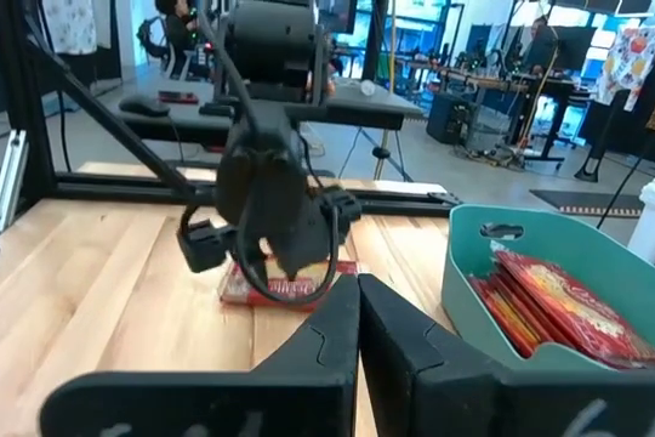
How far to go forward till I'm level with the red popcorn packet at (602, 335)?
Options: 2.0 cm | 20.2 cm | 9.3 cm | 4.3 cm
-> 20.2 cm
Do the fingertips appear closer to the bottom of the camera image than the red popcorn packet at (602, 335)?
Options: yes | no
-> no
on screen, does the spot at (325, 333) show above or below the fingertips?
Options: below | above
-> below
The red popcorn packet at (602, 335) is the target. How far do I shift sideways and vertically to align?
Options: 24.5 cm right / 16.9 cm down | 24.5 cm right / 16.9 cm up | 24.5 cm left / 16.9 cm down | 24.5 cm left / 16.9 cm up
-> 24.5 cm right / 16.9 cm down
